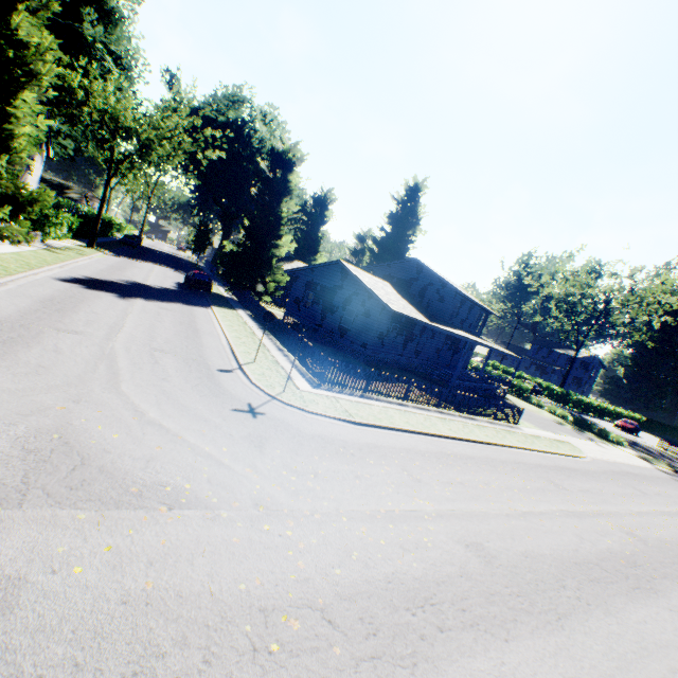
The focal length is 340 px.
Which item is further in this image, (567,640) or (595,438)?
(595,438)

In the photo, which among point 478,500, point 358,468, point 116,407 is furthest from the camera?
point 478,500

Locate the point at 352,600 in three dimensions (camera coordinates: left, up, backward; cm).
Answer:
(-19, -383, -497)

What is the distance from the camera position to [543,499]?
37.8 ft

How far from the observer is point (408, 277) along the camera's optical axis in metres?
34.9

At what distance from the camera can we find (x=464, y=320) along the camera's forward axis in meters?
34.9

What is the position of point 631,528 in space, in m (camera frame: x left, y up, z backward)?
(-10.25, -6.62, -11.87)

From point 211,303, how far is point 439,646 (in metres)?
25.1

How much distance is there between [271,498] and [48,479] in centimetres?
353

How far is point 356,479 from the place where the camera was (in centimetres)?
835

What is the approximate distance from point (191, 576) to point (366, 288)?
2248 cm

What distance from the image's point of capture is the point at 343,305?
1050 inches

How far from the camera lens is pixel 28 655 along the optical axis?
315cm

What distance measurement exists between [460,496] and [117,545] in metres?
8.25

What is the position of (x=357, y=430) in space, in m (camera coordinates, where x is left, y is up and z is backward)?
(-0.63, -3.14, -11.61)

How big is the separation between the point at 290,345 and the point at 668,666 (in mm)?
16780

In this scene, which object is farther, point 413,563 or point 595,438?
point 595,438

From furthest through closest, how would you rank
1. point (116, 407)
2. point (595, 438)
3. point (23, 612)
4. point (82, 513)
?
point (595, 438), point (116, 407), point (82, 513), point (23, 612)

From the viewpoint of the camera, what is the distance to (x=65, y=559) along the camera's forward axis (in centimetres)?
409

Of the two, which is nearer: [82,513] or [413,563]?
[82,513]

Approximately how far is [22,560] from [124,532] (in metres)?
1.05

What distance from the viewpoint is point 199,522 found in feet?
17.5

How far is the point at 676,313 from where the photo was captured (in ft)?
231
